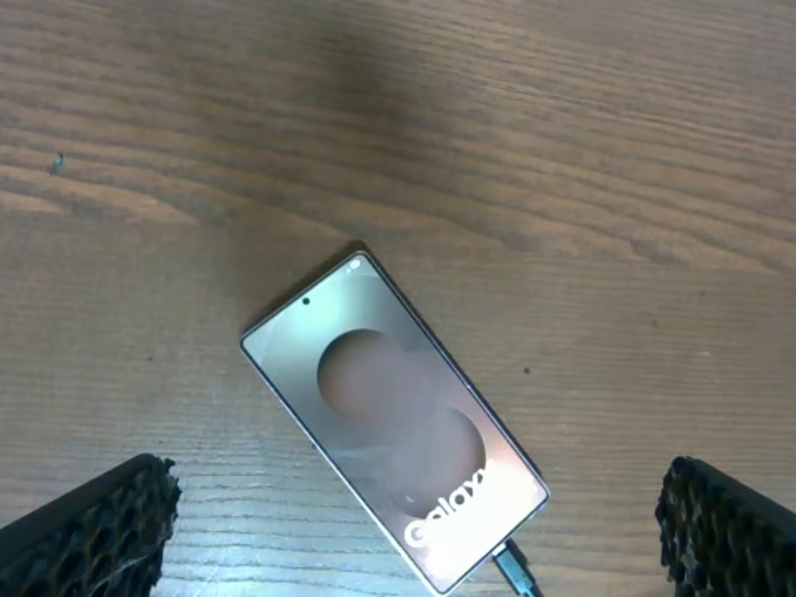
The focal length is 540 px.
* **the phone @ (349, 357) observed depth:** 0.272m.
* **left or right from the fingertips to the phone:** Left.
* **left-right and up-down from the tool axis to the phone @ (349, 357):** 0.037m left, then 0.074m down.
